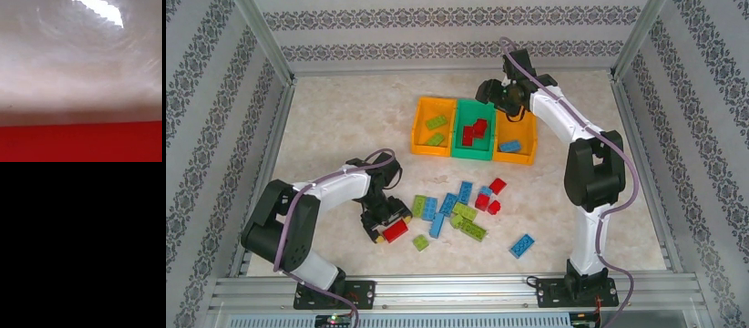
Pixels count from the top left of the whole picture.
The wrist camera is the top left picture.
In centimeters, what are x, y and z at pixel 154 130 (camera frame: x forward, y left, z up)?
(9.0, -1.9, -1.3)

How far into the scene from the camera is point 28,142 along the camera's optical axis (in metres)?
0.085

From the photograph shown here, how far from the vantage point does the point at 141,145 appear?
87 millimetres

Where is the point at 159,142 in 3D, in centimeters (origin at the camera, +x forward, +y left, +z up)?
(8.8, -2.0, -1.5)

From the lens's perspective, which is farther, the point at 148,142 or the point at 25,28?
the point at 148,142

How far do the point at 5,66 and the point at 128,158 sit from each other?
38 mm

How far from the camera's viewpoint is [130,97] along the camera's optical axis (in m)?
0.082

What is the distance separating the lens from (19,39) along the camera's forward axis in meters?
0.064

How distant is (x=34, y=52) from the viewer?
0.220 feet

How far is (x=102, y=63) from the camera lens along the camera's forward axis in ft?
0.236

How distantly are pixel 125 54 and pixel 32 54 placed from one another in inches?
0.77

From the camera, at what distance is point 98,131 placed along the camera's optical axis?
8.8 centimetres

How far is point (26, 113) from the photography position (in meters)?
0.084

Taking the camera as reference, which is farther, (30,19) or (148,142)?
(148,142)

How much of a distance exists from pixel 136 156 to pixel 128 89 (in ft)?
0.057
